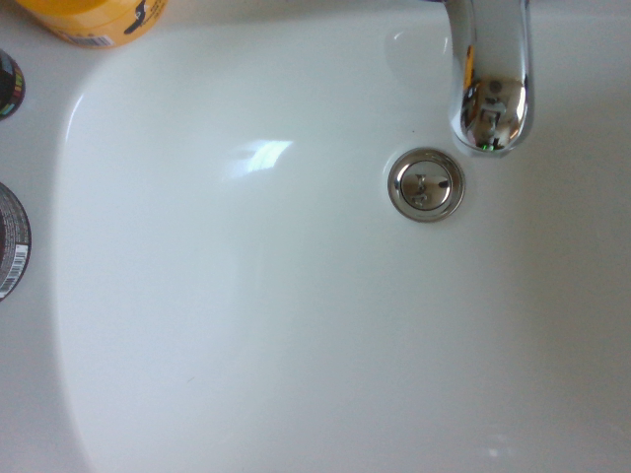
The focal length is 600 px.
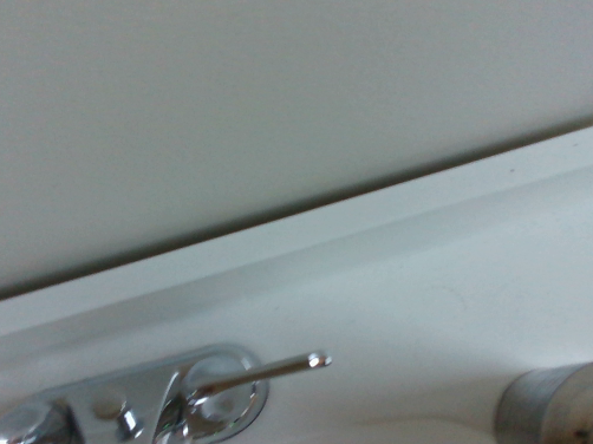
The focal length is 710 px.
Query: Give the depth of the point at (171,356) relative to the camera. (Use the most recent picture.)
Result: about 373 millimeters
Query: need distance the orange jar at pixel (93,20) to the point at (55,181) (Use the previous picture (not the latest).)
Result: about 94 millimeters
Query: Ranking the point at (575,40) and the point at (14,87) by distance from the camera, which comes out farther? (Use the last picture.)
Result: the point at (575,40)
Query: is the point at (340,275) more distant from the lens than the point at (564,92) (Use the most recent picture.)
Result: yes
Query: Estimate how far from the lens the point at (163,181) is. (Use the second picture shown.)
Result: about 281 millimeters
